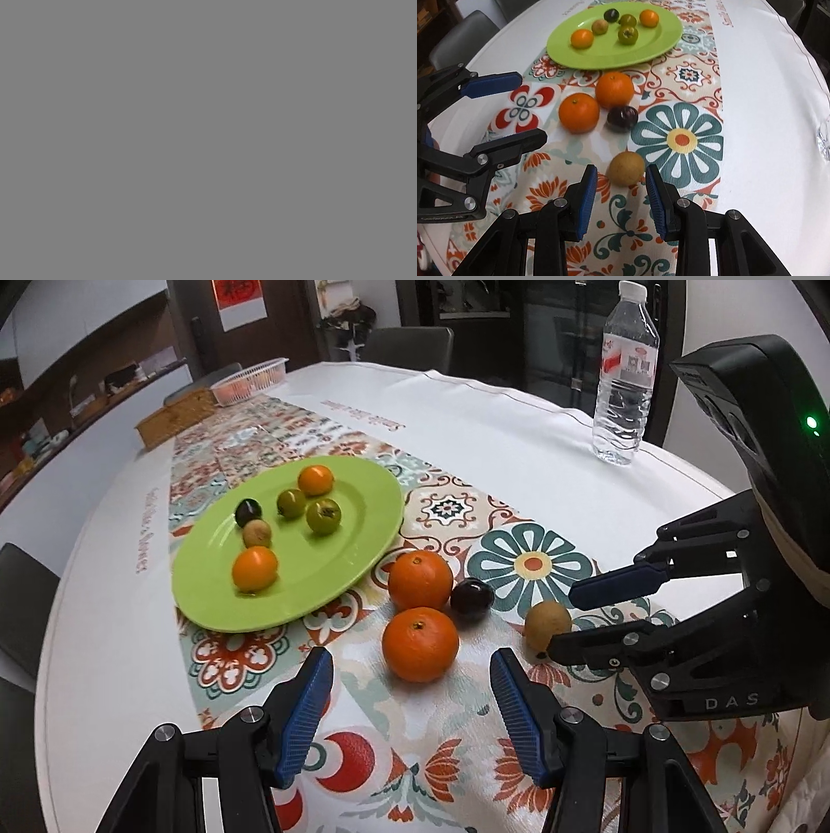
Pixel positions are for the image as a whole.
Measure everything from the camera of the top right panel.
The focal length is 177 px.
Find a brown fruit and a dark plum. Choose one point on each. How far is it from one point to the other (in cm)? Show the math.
Brown fruit: pixel (626, 168), depth ≈ 12.8 cm
Dark plum: pixel (622, 118), depth ≈ 15.4 cm
Difference in the image plane ≈ 3.8 cm
Depth difference = 15.4 - 12.8 = 2.6 cm
Total distance = sqrt(difference in the image plane^2 + depth difference^2) = sqrt(3.8^2 + 2.6^2) = 4.6 cm
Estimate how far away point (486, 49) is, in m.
0.361
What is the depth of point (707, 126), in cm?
16.3
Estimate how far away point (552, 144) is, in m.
0.174
